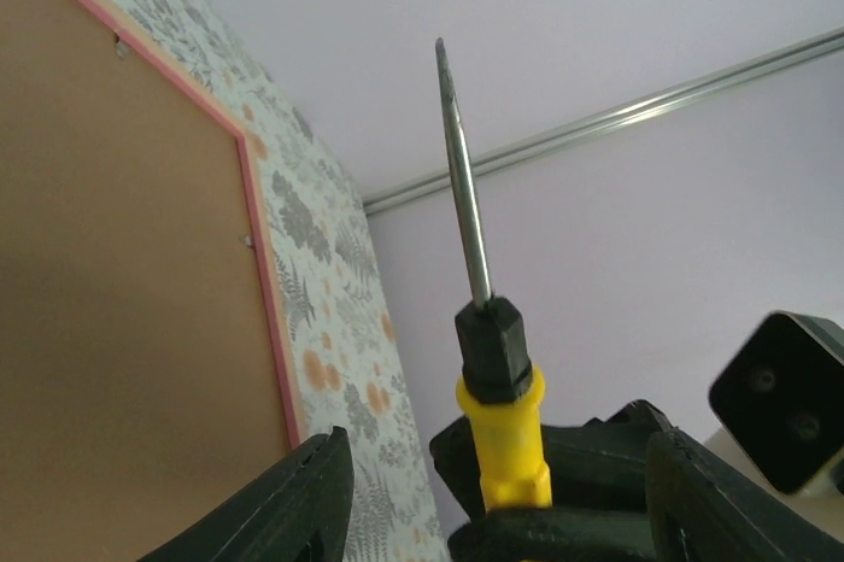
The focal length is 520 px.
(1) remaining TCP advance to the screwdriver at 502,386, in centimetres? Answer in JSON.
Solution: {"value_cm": 1.2}
